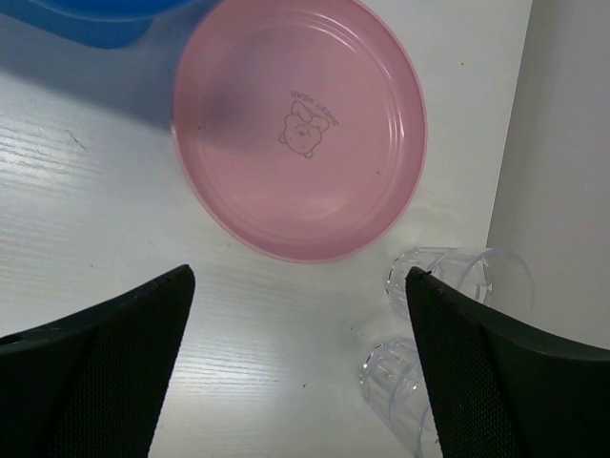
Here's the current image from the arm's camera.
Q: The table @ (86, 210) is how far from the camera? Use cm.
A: ~23.4 cm
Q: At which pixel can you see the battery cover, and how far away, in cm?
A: not found
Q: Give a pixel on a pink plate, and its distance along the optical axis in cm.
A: (298, 125), 28.5 cm
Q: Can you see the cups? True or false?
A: true
